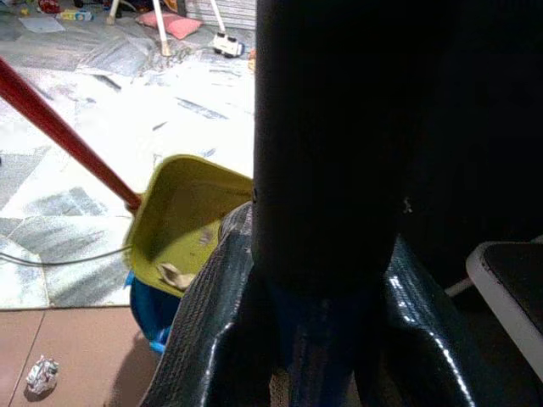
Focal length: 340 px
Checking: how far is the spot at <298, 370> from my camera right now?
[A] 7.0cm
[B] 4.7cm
[A]
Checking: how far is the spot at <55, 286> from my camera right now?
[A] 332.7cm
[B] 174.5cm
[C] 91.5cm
[C]
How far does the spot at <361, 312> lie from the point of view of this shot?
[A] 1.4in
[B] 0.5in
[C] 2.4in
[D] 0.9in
[C]
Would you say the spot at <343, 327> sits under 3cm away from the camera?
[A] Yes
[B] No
[B]
